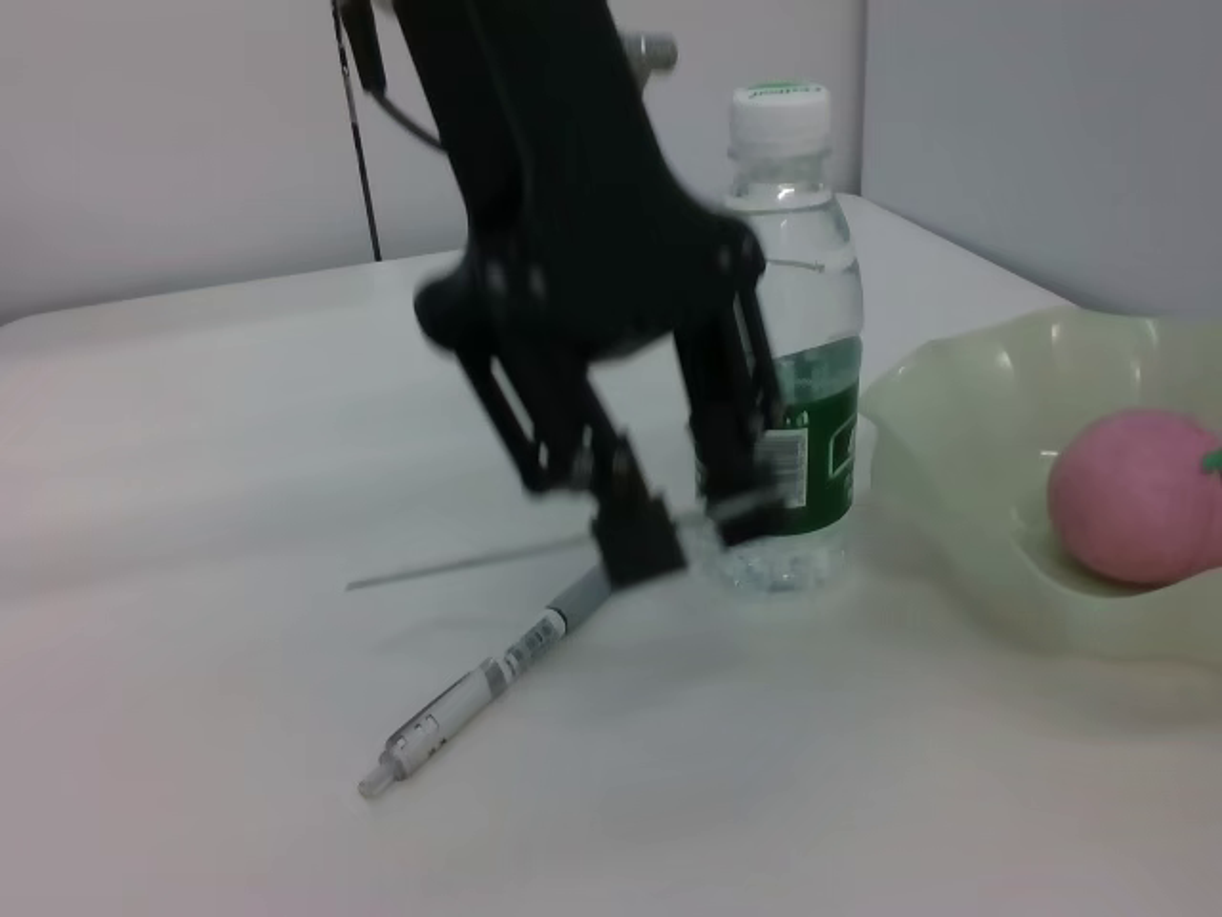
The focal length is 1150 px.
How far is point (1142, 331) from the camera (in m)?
0.493
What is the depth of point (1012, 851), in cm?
32.1
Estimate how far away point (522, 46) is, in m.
0.259
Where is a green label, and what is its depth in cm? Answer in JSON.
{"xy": [808, 453], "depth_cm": 39.7}
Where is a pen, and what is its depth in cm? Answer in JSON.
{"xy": [413, 744], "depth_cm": 35.9}
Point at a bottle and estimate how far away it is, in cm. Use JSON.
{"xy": [783, 195], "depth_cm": 37.2}
